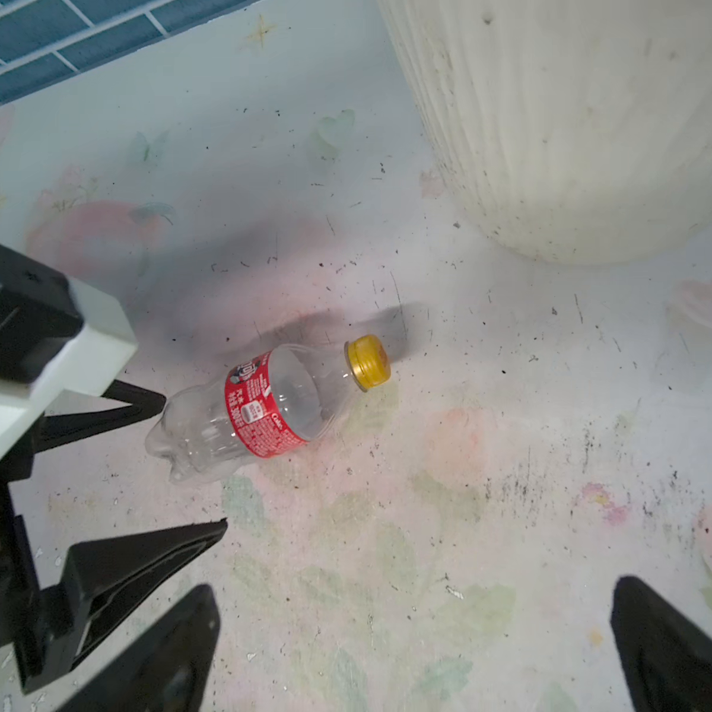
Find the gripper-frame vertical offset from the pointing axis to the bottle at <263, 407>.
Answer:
3.6 cm down
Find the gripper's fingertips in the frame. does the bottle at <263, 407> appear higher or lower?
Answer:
Higher
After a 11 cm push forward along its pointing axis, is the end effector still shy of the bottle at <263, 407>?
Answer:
Yes
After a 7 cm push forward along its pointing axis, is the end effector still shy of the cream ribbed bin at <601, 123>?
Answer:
Yes
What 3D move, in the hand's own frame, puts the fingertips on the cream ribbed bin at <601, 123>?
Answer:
6.7 cm to the right, 9.7 cm up and 9.6 cm forward
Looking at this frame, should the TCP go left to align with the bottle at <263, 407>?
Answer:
Yes
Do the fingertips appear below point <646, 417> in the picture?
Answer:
Yes
